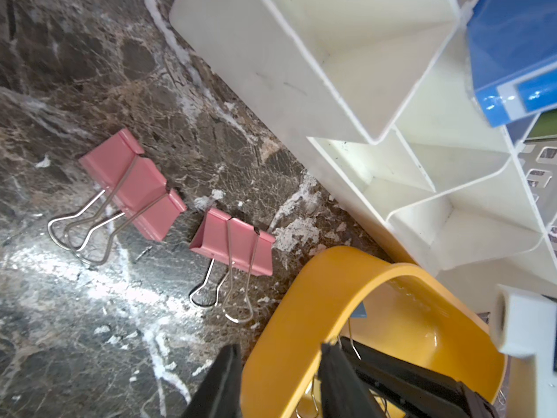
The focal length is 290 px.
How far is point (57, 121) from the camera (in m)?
0.139
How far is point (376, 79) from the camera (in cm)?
13.3
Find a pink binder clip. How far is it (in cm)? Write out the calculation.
Pixel: (128, 175)
Edge pixels: (59, 245), (158, 170)
Apparent size = √((158 − 59)² + (245 − 170)²) = 124 px
Real size ≈ 6.1 cm
Distance = focal length × real size ÷ apparent size = 290 × 6.1 ÷ 124 = 14.3 cm
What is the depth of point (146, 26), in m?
0.146
